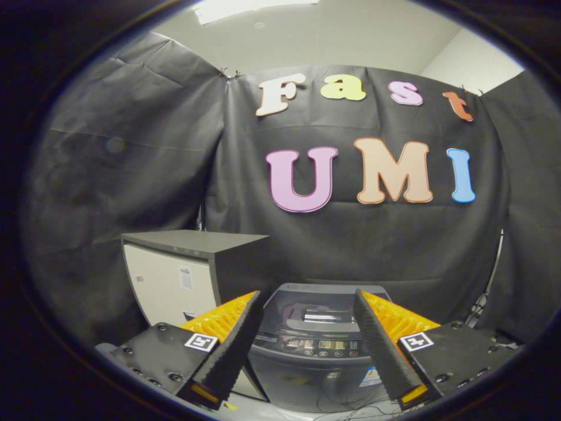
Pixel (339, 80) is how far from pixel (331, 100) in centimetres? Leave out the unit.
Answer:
18.3
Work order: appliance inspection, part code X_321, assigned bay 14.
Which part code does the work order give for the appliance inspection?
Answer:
The work order gives the part code X_321.
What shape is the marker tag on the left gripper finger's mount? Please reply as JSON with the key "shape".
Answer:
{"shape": "square"}
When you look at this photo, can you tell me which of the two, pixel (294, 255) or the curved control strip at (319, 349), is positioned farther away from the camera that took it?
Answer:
pixel (294, 255)
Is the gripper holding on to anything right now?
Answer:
No, its jaws are open and there is nothing between them in its grasp.
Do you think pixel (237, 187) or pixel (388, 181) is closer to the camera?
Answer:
pixel (388, 181)
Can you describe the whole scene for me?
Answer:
A two-fingered gripper with yellow and black jaws faces a dark top-loading washing machine, with a pale-fronted cabinet standing to its left. Behind them hangs a black cloth backdrop decorated with large colourful letters, all seen through a round wide-angle lens.
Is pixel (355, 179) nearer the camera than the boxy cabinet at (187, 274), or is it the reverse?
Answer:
boxy cabinet at (187, 274)
